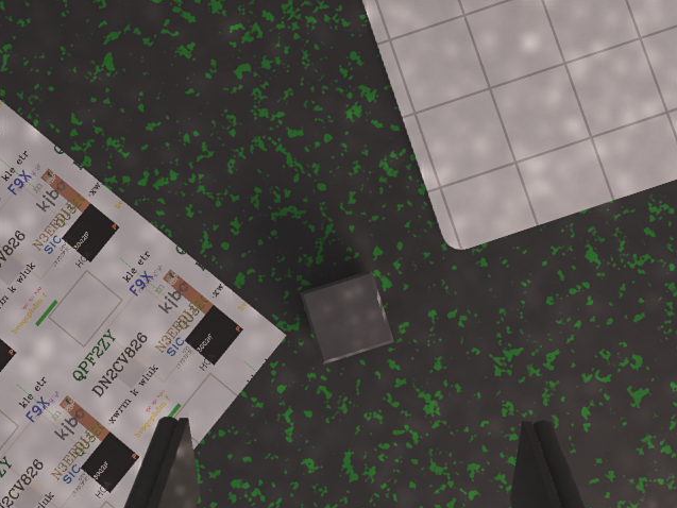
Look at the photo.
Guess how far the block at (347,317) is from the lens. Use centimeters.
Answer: 27 centimeters.
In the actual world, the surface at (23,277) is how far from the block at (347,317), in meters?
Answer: 0.16 meters.
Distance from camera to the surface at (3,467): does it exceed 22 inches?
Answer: No.
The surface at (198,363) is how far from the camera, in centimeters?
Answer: 30 centimeters.
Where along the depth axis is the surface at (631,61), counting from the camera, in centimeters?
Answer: 30 centimeters.
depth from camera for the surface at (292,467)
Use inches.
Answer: 12 inches.
